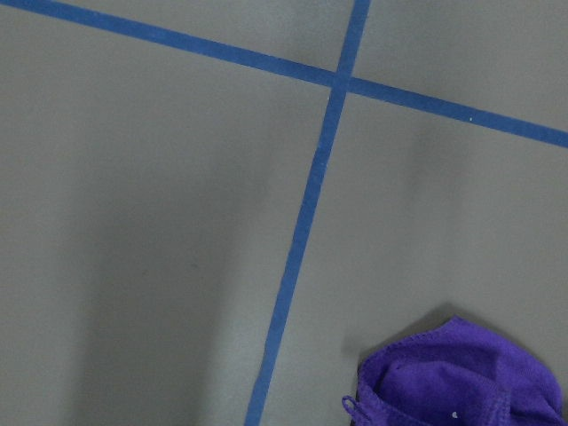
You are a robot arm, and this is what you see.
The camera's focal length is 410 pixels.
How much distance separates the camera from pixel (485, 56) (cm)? 26.0
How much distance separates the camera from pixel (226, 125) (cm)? 26.0
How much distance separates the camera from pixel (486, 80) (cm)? 26.0
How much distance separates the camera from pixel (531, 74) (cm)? 26.1
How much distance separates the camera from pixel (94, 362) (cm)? 26.8
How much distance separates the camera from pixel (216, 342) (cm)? 26.8
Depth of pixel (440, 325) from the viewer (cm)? 27.2
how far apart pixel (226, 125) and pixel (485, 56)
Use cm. 17.0
